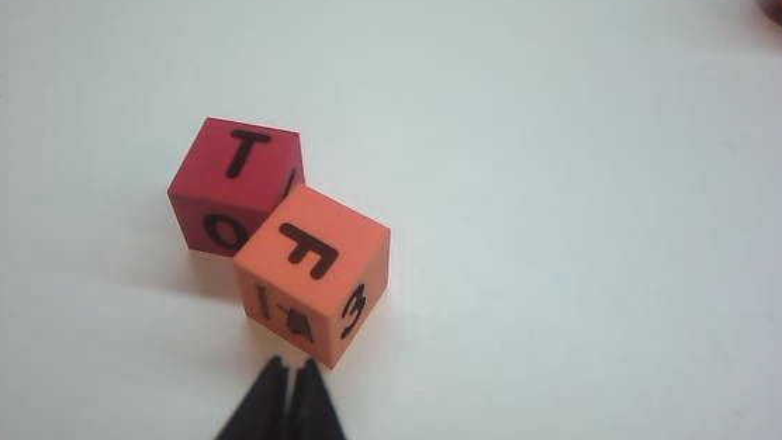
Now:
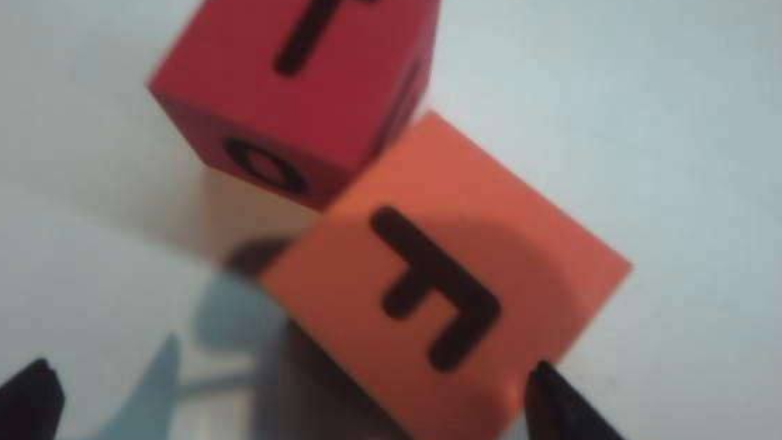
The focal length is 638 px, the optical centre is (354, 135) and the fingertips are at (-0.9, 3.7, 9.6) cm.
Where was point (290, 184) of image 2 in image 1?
[237, 237]
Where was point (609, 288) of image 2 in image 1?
[382, 239]
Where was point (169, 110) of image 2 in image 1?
[176, 207]
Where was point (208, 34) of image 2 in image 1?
[193, 165]
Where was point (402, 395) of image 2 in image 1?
[300, 290]
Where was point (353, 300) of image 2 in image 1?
[275, 259]
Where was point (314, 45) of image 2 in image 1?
[243, 164]
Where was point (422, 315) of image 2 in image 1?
[306, 260]
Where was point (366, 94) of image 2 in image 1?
[270, 181]
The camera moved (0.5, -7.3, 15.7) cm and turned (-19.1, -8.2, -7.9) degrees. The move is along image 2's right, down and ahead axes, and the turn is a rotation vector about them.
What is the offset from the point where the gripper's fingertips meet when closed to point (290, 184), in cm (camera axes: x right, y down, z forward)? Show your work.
In image 1: (237, 237)
Lens distortion: small
With the camera's turn undone = (237, 237) rotated by (19.1, 8.2, 7.9) degrees = (332, 12)
Disparity in y = 12 - 184 = -172 px
Pixels from centre = 12 - 135 = -123 px
Depth = (focal length × move down - pixels from centre × move ahead) / disparity = (638 × (-7.3) - (-123) × 15.7) / (-172) = (-4657.4 - (-1931.1)) / (-172) = -2726.3 / (-172) = 15.9 cm
Right of the camera = (x - centre x) × depth / focal length = (290 - 354) × 15.9 / 638 = -1.6 cm
Down from the camera = (y - centre y) × depth / focal length = (184 - 135) × 15.9 / 638 = 1.2 cm
Offset = (right, down, depth) - fingertips = (-1.6, 1.2, 15.9) - (-0.9, 3.7, 9.6) = (-0.7, -2.5, 6.3) cm
Would the fingertips close on that exact spot? no
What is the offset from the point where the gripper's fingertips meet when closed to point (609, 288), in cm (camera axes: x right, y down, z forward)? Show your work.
In image 1: (382, 239)
Lens distortion: small
With the camera's turn undone = (382, 239) rotated by (19.1, 8.2, 7.9) degrees = (475, 34)
Disparity in y = 34 - 288 = -254 px
Pixels from centre = 34 - 135 = -101 px
Depth = (focal length × move down - pixels from centre × move ahead) / disparity = (638 × (-7.3) - (-101) × 15.7) / (-254) = (-4657.4 - (-1585.7)) / (-254) = -3071.7 / (-254) = 12.1 cm
Right of the camera = (x - centre x) × depth / focal length = (609 - 354) × 12.1 / 638 = 4.8 cm
Down from the camera = (y - centre y) × depth / focal length = (288 - 135) × 12.1 / 638 = 2.9 cm
Offset = (right, down, depth) - fingertips = (4.8, 2.9, 12.1) - (-0.9, 3.7, 9.6) = (5.7, -0.8, 2.5) cm
Would the fingertips close on that exact spot? no
